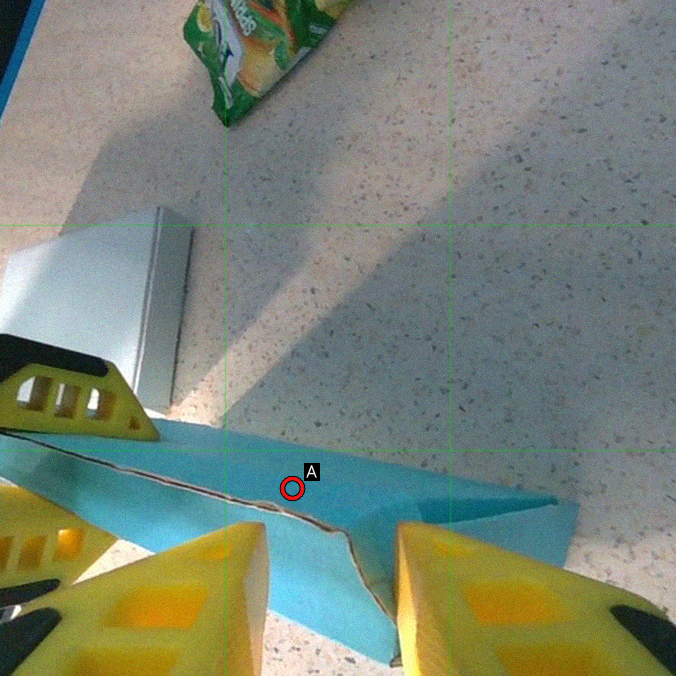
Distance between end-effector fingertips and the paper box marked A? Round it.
3 cm
